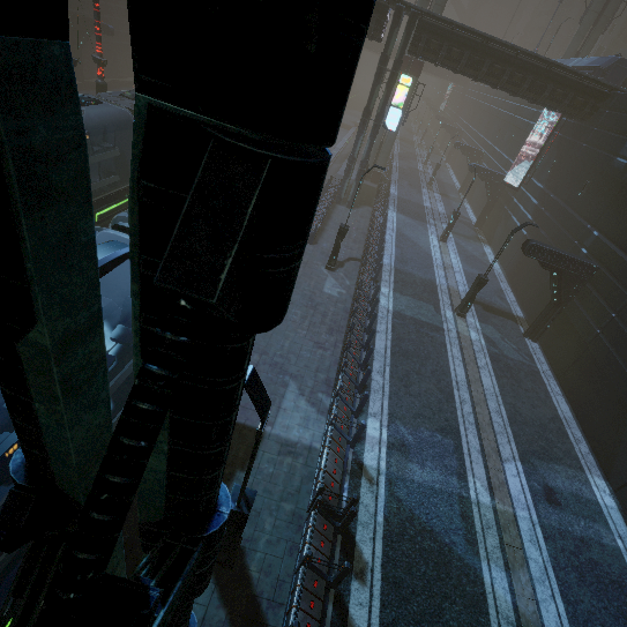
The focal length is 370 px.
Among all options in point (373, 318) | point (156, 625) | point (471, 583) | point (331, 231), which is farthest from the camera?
point (331, 231)

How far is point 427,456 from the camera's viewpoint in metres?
11.7

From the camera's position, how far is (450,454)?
39.4 ft

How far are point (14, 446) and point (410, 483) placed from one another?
9.62 metres

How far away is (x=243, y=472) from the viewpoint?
971 centimetres

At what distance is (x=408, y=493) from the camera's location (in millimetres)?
10432

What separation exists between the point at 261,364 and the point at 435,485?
6901 millimetres

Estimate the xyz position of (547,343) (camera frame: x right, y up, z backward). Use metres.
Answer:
(12.65, -1.65, -19.17)

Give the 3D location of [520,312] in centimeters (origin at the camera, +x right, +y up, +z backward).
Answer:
(1297, 2, -2246)

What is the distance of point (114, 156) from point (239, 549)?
656 inches

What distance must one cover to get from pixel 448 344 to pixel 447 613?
36.7ft

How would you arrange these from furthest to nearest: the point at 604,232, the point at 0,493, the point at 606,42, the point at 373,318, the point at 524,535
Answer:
1. the point at 606,42
2. the point at 604,232
3. the point at 373,318
4. the point at 524,535
5. the point at 0,493

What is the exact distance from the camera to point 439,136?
7959cm

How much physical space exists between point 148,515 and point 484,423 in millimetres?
13919

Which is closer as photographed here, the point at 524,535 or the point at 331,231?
the point at 524,535

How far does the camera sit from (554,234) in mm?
21895

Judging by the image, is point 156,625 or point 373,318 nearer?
point 156,625

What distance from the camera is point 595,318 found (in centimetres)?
1619

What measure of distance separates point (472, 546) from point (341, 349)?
7.90m

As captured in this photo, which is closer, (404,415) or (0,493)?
(0,493)

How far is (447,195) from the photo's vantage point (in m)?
41.6

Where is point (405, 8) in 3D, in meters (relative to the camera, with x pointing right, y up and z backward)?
(5.71, 18.45, -23.10)

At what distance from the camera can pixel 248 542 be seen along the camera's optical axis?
8404mm
